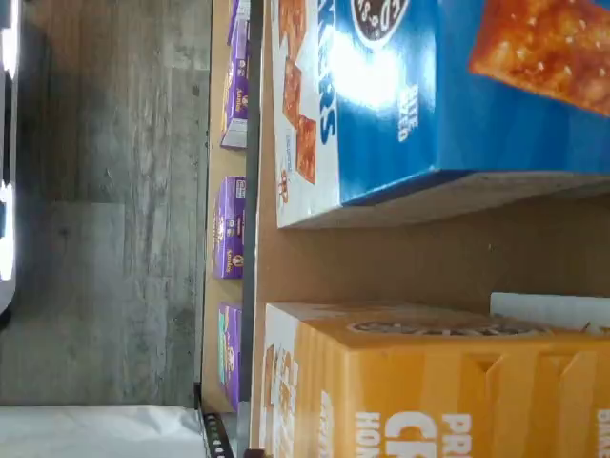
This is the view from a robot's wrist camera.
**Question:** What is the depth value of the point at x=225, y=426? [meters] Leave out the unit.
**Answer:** 0.953

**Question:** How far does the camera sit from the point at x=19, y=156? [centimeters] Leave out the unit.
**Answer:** 97.6

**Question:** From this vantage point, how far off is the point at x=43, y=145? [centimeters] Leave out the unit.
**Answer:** 98.6

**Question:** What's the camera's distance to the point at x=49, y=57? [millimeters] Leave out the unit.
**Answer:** 997

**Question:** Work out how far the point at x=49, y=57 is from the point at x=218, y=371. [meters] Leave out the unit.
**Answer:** 0.610

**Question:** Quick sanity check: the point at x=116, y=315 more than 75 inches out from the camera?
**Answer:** no

